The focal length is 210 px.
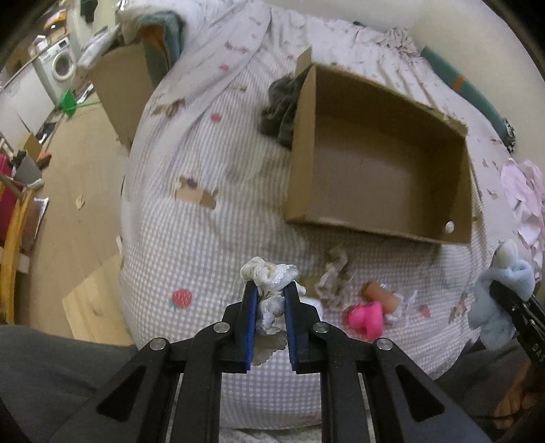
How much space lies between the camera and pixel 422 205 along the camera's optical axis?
302 millimetres

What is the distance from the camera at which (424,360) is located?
0.666 ft

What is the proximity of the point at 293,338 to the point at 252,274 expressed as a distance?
0.177ft

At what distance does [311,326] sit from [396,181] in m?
0.32

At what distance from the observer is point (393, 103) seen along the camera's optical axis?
0.693 feet

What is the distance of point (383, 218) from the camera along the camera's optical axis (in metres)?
0.29

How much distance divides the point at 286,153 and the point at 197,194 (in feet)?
0.49

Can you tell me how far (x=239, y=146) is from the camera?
0.31 metres

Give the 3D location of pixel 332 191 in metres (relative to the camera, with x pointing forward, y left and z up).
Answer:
(0.286, -0.089, 0.057)

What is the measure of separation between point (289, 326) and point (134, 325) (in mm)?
227

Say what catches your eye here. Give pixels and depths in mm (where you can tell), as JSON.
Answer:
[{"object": "checked bedspread", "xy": [204, 252], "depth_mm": 241}, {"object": "pink soft toy", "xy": [366, 317], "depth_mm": 210}, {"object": "wooden floor", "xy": [75, 177]}, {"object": "washing machine", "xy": [58, 65]}, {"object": "beige scrunchie", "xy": [334, 276], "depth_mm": 213}, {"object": "tan cylinder", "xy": [380, 295], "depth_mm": 232}]

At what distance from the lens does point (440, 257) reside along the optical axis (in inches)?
10.41

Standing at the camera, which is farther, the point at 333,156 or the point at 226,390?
the point at 333,156

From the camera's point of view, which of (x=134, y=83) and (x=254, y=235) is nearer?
(x=254, y=235)

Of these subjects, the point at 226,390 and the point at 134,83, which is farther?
the point at 134,83

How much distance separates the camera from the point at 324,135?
28.8 cm

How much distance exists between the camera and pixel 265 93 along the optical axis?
383mm

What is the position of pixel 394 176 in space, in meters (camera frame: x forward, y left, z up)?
(0.299, -0.208, 0.093)
